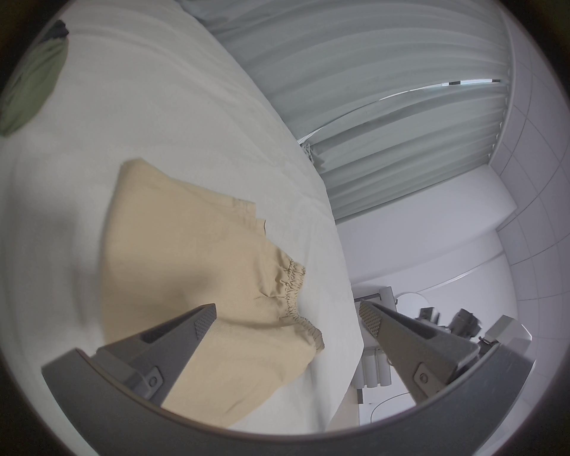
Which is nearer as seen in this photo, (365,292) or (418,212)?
(418,212)

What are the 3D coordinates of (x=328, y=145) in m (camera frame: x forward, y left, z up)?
(1.128, -0.355, 0.671)

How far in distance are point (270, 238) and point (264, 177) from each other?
0.16 m

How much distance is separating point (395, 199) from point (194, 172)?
2244mm

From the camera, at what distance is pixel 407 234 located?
5.330 ft

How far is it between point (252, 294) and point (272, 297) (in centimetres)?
3.5

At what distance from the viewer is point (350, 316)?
68.1 cm

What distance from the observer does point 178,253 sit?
0.421ft

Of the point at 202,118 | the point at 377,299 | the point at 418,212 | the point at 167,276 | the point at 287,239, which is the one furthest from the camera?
the point at 377,299

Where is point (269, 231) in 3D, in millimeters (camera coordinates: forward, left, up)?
(303, 30, -7)

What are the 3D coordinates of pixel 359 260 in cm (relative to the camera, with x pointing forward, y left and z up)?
(188.7, -97.7, -42.7)

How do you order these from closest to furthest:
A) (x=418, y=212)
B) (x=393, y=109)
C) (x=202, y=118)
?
1. (x=202, y=118)
2. (x=393, y=109)
3. (x=418, y=212)

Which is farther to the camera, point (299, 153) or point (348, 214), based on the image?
point (348, 214)

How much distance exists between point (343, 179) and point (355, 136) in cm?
51.9

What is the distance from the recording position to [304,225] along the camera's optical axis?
1.658ft

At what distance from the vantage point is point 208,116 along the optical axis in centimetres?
24.1

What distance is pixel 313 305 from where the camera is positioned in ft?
1.18

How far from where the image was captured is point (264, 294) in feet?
0.66

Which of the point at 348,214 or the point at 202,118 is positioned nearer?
the point at 202,118

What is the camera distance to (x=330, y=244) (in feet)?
2.53

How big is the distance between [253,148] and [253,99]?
14.44 inches

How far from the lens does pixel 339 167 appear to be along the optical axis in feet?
4.48

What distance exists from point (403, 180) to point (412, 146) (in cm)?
43.9
